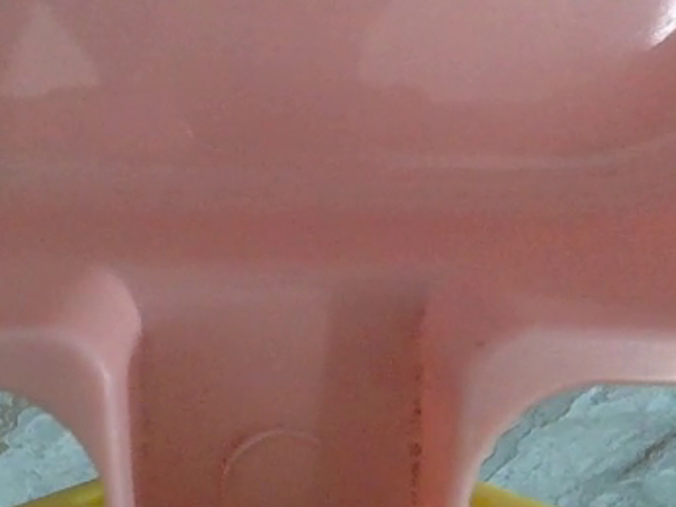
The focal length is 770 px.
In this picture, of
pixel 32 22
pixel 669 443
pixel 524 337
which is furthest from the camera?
pixel 669 443

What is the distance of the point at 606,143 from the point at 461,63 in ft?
0.057

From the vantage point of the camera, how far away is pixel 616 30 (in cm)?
8.1

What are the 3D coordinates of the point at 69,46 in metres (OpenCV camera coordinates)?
(-0.028, -0.021, 0.076)

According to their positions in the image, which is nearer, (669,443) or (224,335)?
(224,335)

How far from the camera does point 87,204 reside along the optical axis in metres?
0.073

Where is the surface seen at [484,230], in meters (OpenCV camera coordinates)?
(0.013, -0.002, 0.070)

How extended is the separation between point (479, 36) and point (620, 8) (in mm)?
15

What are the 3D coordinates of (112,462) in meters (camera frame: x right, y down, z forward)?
(-0.015, 0.014, 0.052)

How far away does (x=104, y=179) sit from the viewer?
0.077 m

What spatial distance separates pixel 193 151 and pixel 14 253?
0.079 ft

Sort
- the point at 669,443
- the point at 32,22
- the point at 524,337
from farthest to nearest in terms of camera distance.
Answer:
the point at 669,443 → the point at 32,22 → the point at 524,337

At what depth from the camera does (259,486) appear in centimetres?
6.1

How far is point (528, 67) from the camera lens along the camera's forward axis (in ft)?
0.266

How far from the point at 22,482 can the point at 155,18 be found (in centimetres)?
16.6

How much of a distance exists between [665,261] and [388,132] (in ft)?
0.097

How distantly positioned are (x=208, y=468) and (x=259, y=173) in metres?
0.032

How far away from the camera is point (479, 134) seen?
8.2 cm

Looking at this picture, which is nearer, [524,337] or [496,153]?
[524,337]

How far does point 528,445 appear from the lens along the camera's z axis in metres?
0.206

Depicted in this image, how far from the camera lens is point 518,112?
82mm

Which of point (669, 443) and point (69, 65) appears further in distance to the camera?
point (669, 443)

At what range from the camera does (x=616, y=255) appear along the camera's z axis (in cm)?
6.7
